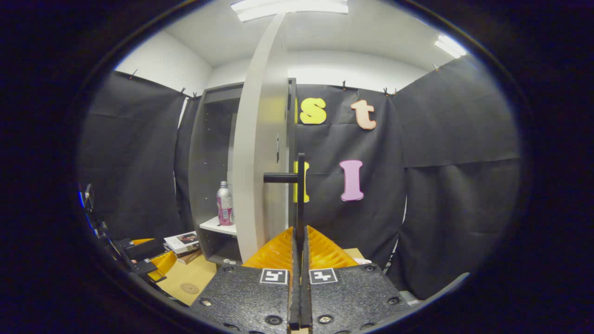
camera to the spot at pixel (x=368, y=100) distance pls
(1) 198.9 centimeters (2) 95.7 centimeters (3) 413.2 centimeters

(2)

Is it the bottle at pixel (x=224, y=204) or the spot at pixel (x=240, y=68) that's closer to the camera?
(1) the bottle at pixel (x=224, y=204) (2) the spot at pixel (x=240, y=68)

(1)

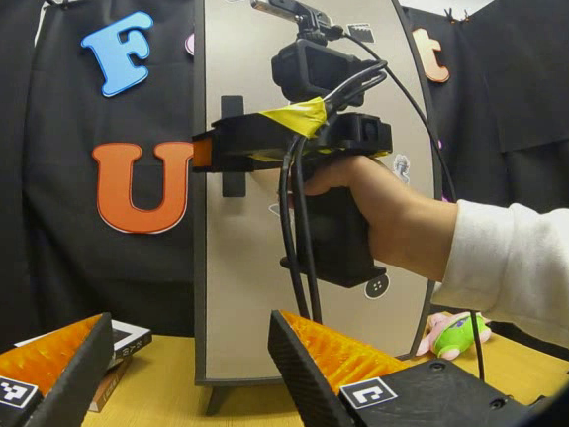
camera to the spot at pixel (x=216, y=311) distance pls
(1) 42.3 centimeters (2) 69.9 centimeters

(1)

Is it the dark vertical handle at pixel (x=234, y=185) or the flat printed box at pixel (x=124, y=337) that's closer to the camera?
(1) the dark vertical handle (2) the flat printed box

(1)

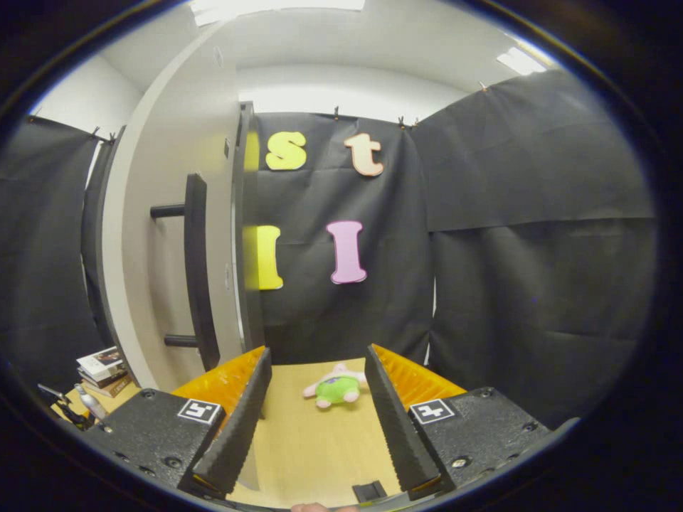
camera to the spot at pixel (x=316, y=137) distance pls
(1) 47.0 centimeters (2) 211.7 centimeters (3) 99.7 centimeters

(3)

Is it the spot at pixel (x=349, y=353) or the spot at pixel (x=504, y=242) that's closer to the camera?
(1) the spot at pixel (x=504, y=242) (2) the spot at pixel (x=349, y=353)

(1)

